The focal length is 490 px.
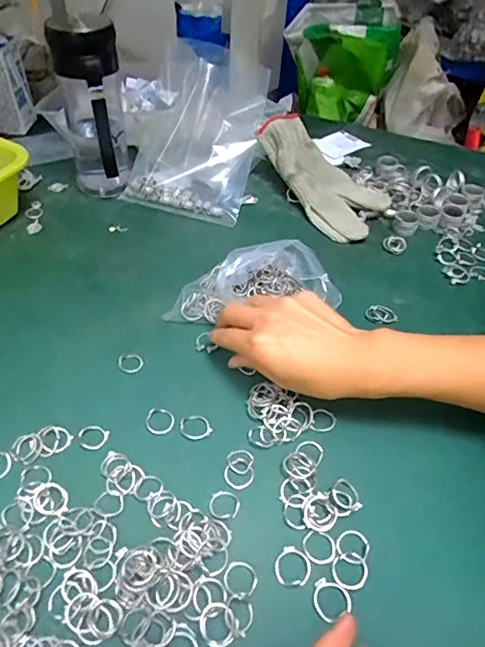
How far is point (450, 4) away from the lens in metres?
1.54

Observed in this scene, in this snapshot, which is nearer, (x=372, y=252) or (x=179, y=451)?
(x=179, y=451)

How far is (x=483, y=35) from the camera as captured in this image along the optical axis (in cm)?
138.9

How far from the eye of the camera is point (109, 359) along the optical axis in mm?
420

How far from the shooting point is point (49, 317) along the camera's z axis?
0.45 m

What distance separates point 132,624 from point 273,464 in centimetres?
13.4

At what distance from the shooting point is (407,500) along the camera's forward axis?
0.35 metres

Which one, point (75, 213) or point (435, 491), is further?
point (75, 213)

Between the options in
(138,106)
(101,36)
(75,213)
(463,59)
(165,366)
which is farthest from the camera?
(463,59)

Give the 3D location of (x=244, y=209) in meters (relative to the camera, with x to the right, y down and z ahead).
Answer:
(0.002, -0.135, 0.576)

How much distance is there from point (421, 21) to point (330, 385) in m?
1.69

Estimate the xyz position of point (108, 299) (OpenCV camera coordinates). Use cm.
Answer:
(-13.0, -2.4, 47.3)

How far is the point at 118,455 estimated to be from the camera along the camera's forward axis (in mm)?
358

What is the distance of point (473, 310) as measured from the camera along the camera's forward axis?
1.566 ft

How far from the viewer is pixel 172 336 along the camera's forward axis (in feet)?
1.46

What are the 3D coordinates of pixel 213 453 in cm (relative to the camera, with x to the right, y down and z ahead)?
(-2.1, 9.6, 36.3)

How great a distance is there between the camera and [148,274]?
0.50m

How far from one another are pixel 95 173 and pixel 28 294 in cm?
19.9

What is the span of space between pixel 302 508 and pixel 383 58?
1.45 m

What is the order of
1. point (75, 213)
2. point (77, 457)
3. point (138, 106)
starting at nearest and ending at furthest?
point (77, 457) → point (75, 213) → point (138, 106)

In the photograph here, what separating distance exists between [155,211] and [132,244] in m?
0.06

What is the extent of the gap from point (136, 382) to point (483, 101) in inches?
57.30

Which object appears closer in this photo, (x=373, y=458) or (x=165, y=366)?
(x=373, y=458)
